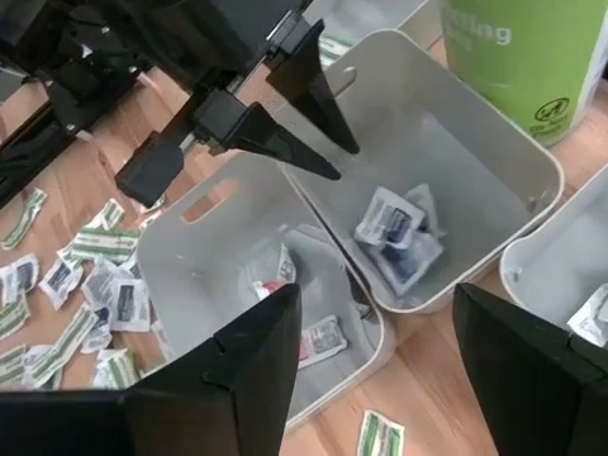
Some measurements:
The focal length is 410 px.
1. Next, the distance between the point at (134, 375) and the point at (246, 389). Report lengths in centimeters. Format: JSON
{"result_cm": 38.3}
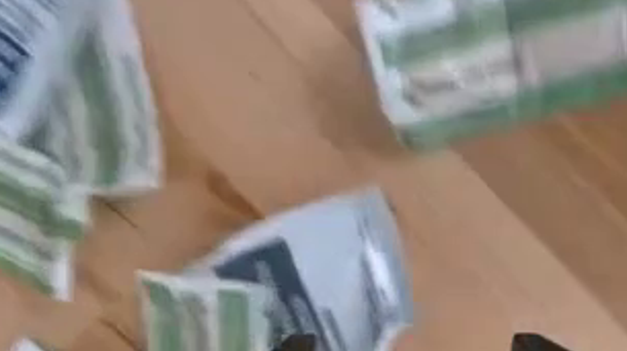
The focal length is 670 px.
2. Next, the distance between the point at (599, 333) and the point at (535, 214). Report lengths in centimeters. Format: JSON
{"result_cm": 3.3}
